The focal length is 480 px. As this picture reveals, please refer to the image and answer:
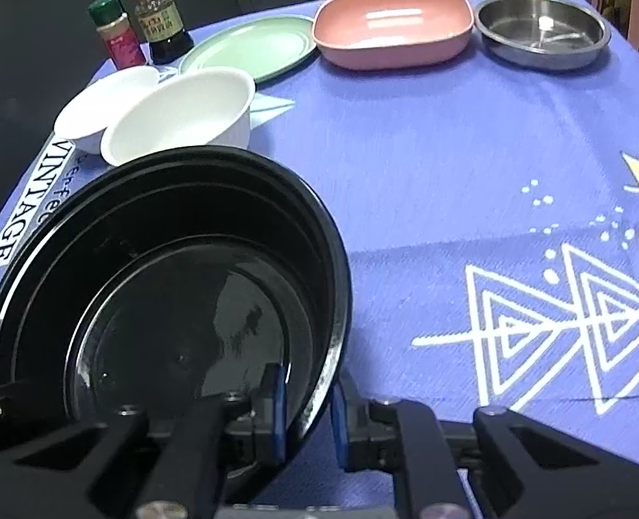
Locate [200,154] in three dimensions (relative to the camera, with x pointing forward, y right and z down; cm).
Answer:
(18.9, -4.8, -4.3)

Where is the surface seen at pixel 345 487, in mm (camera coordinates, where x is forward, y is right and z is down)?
(177, 11, 91)

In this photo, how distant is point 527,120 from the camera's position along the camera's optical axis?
29.6cm

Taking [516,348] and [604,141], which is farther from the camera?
[604,141]

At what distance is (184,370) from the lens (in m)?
0.185

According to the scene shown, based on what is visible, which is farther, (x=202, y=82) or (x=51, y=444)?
(x=202, y=82)

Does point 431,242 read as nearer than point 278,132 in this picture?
Yes

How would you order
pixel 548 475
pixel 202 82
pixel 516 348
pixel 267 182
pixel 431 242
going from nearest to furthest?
pixel 548 475
pixel 267 182
pixel 516 348
pixel 431 242
pixel 202 82

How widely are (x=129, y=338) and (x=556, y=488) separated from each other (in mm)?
181

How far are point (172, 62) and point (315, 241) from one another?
411mm

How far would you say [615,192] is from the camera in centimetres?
24.1

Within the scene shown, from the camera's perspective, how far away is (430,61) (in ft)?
1.135

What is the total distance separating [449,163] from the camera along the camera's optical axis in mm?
284

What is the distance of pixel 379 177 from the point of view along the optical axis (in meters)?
0.289

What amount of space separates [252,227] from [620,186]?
214 mm

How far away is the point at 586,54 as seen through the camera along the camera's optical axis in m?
0.307

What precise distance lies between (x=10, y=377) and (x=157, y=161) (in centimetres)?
11.1

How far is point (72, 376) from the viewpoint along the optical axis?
0.616ft

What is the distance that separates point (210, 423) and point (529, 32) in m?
0.422

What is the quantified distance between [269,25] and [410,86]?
0.205 meters

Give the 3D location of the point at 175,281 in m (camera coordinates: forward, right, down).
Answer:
(0.204, -0.063, 0.009)

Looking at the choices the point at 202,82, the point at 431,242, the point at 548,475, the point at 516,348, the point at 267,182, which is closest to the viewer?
the point at 548,475

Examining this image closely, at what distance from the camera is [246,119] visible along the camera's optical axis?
0.295 m
